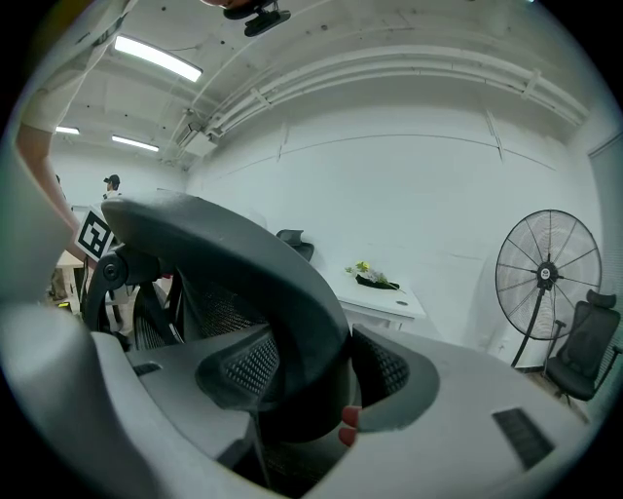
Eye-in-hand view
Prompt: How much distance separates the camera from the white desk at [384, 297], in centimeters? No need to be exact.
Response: 95cm

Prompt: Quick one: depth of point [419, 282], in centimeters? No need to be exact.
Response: 117cm

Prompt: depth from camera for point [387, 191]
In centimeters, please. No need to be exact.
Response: 132cm

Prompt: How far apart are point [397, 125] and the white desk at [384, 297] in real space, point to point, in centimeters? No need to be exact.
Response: 187cm

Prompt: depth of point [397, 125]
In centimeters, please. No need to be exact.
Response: 124cm

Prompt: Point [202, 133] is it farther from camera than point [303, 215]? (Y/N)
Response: Y

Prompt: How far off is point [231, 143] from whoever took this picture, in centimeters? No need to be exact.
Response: 284cm

